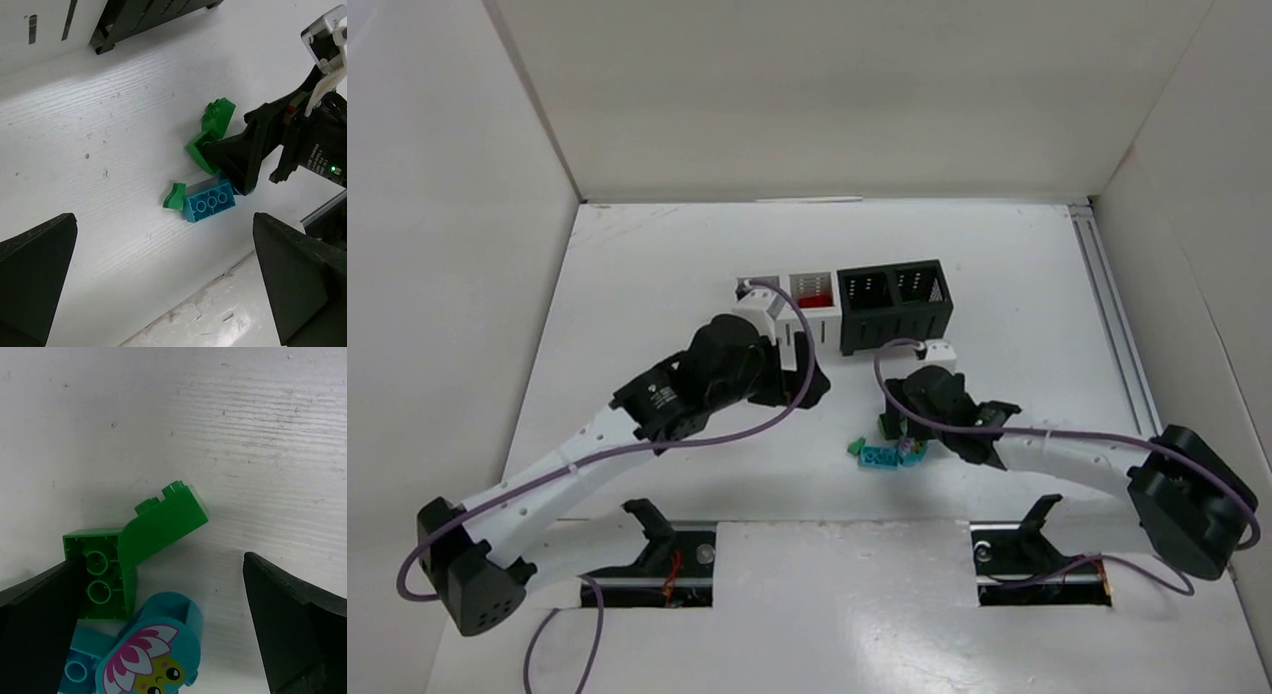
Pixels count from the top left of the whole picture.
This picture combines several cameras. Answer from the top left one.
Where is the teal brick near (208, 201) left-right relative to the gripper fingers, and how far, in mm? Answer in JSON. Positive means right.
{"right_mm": 49}
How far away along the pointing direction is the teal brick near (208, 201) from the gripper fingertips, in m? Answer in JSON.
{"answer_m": 0.138}
